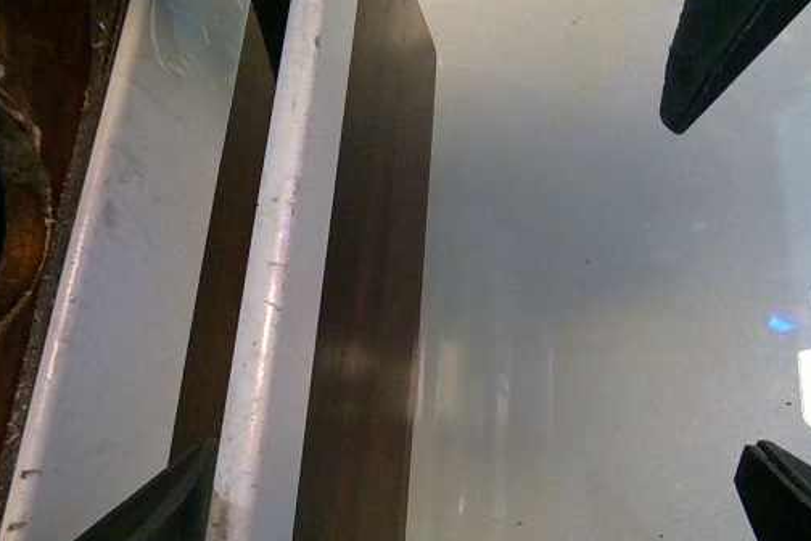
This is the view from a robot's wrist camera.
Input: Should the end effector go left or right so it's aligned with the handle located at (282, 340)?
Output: I'd say left.
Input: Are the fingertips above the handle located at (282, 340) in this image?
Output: No.
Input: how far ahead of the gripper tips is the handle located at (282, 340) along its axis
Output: 0.6 centimeters more.
